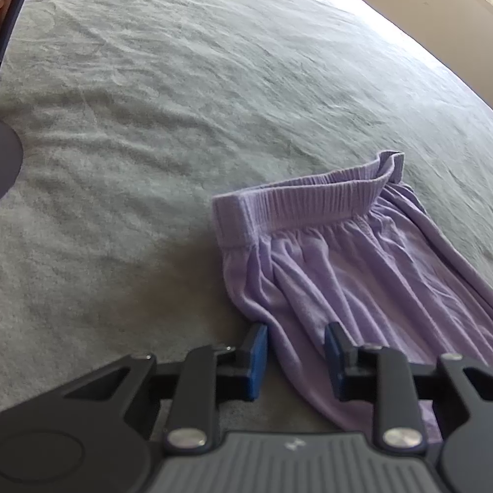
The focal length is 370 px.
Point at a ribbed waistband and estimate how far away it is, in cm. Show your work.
Location: (314, 200)
Edge pixels: (304, 176), (317, 224)
Apparent size = sqrt((317 - 304)**2 + (224 - 176)**2) = 50 px
Actual size ~ 2.9 cm
Distance = focal length * actual size / apparent size = 370 * 2.9 / 50 = 21.5 cm
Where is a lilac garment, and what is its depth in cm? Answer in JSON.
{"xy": [347, 246], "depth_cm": 22.1}
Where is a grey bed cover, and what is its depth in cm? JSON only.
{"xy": [169, 73], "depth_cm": 24.8}
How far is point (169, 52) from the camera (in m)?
0.267
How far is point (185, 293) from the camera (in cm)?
15.4
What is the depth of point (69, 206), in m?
0.148
